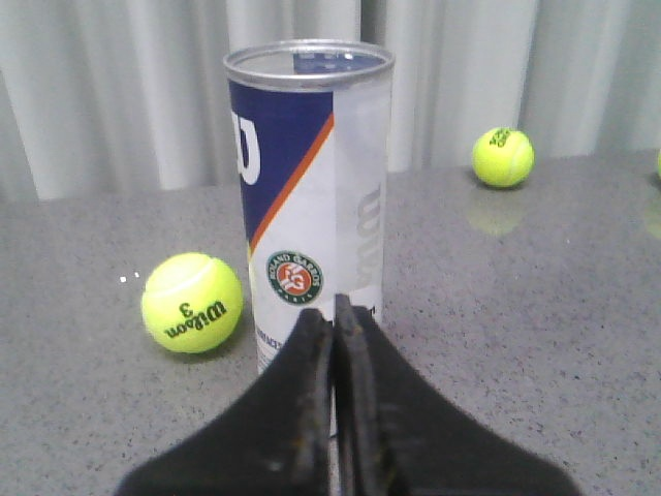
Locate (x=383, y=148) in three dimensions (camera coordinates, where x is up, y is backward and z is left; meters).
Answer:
(0.034, -0.226, -0.023)

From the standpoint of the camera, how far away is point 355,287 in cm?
24.9

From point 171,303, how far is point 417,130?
418 millimetres

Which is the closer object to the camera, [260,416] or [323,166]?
[260,416]

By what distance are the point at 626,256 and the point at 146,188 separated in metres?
0.52

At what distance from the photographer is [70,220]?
0.54m

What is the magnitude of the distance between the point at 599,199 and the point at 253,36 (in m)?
0.42

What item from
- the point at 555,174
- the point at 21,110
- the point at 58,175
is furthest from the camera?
the point at 555,174

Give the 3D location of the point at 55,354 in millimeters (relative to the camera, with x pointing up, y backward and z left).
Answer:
(-93, -364, 197)

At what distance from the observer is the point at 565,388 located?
1.088 feet

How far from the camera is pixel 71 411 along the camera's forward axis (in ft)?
1.05

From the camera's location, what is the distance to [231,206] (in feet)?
1.88

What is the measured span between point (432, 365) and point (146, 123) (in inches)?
16.42

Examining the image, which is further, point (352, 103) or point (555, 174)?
point (555, 174)

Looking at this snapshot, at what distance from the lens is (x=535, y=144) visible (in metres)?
0.71

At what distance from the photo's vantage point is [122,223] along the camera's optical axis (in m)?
0.54

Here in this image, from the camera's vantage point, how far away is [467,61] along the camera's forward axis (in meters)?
0.63

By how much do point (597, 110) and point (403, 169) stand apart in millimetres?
268

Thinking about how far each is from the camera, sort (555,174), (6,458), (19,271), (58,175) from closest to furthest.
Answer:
(6,458) → (19,271) → (58,175) → (555,174)

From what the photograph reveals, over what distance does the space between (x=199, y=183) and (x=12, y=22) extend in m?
0.25

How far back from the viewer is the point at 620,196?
0.58 meters

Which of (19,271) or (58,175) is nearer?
(19,271)

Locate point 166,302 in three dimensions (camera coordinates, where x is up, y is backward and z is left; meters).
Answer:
(-0.050, -0.330, 0.107)
